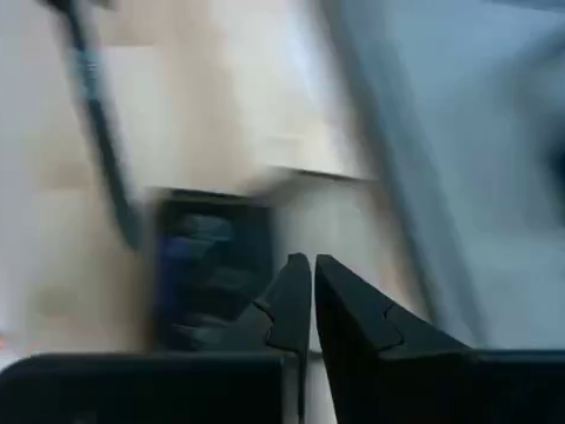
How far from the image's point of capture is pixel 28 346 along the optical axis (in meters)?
0.216

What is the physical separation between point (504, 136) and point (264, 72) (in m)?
1.942

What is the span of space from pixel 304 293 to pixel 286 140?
0.257m

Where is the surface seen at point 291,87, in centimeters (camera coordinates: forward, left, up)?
(34.0, -0.8, 11.0)

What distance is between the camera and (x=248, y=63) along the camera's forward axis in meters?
0.324

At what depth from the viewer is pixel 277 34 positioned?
344 mm

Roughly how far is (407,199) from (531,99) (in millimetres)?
2188

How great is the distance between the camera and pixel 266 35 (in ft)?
1.109

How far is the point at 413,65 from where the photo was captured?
66.10 inches

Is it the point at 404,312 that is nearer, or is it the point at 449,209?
the point at 404,312

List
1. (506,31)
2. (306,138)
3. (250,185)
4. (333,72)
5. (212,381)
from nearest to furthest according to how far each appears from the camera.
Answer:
(212,381) < (250,185) < (306,138) < (333,72) < (506,31)

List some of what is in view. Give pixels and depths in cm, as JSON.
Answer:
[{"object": "organizer", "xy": [207, 271], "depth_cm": 25.3}]

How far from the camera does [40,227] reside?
230mm

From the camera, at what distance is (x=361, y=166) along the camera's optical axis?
0.359 m

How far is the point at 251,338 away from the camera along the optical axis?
62 millimetres

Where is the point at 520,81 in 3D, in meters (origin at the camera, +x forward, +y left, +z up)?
(2.047, -1.287, 0.703)

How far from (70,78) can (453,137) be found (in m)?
1.731
